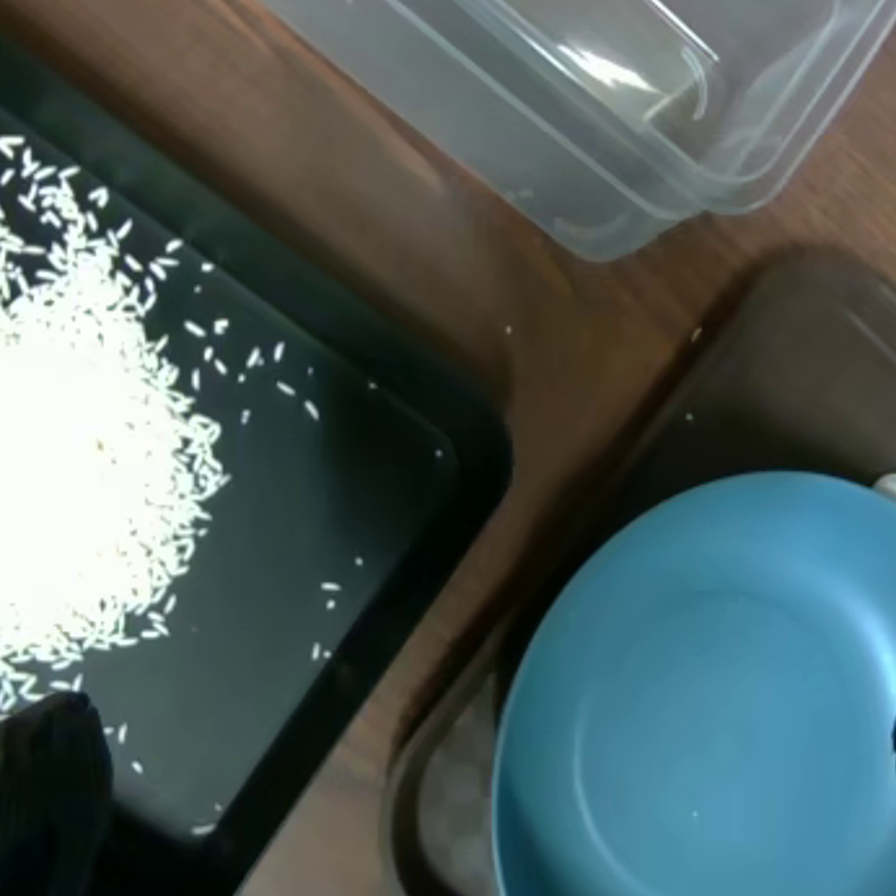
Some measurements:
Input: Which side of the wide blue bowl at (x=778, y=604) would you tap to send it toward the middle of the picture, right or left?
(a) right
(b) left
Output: (a)
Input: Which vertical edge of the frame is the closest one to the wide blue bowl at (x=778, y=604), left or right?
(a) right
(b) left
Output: (a)
